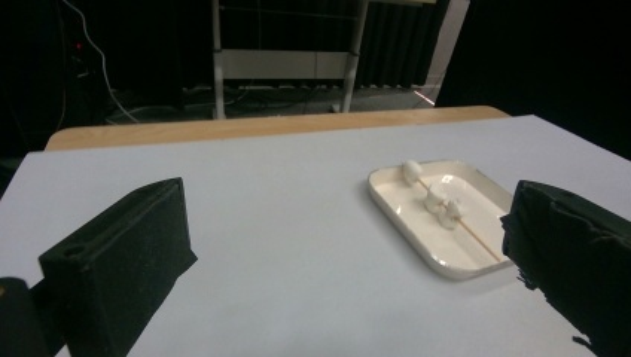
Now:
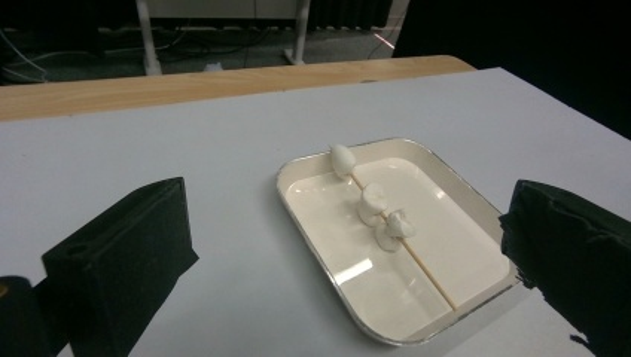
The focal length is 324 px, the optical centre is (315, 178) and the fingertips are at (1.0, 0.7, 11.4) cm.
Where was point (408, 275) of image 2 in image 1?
[463, 244]
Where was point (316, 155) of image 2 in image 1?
[392, 167]
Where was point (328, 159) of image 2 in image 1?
[400, 171]
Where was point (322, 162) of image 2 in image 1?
[396, 173]
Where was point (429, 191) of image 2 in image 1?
[475, 196]
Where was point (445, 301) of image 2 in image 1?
[493, 259]
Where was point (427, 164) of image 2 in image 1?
[473, 178]
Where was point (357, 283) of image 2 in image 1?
[429, 245]
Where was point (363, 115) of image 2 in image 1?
[421, 145]
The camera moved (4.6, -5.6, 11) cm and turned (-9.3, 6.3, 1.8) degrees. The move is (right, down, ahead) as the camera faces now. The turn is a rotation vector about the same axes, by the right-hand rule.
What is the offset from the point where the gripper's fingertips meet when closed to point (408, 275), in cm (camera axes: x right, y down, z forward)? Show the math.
In image 1: (463, 244)
Lens distortion: small
Corrected for the turn = (463, 244) rotated by (9.3, -6.3, -1.8) degrees = (421, 185)
Disparity in y = 185 − 275 = -90 px
Pixels from centre = 185 − 178 = 7 px
Depth = (focal length × move down − pixels from centre × move ahead) / disparity = (324 × (-5.6) − 7 × 11) / (-90) = (-1814.4 − 77) / (-90) = -1891.4 / (-90) = 21.0 cm
Right of the camera = (x − centre x) × depth / focal length = (408 − 315) × 21.0 / 324 = 6.0 cm
Down from the camera = (y − centre y) × depth / focal length = (275 − 178) × 21.0 / 324 = 6.3 cm
Offset = (right, down, depth) − fingertips = (6.0, 6.3, 21.0) − (1.0, 0.7, 11.4) = (5.0, 5.6, 9.6) cm
Between the fingers? no
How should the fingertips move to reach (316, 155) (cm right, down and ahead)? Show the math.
In image 1: (392, 167)
Lens distortion: small
Corrected for the turn = (392, 167) rotated by (9.3, -6.3, -1.8) degrees = (355, 112)
Disparity in y = 112 − 155 = -43 px
Pixels from centre = 112 − 178 = -66 px
Depth = (focal length × move down − pixels from centre × move ahead) / disparity = (324 × (-5.6) − (-66) × 11) / (-43) = (-1814.4 − (-726)) / (-43) = -1088.4 / (-43) = 25.3 cm
Right of the camera = (x − centre x) × depth / focal length = (316 − 315) × 25.3 / 324 = 0.1 cm
Down from the camera = (y − centre y) × depth / focal length = (155 − 178) × 25.3 / 324 = -1.8 cm
Offset = (right, down, depth) − fingertips = (0.1, -1.8, 25.3) − (1.0, 0.7, 11.4) = (-0.9, -2.5, 13.9) cm
Between the fingers? no
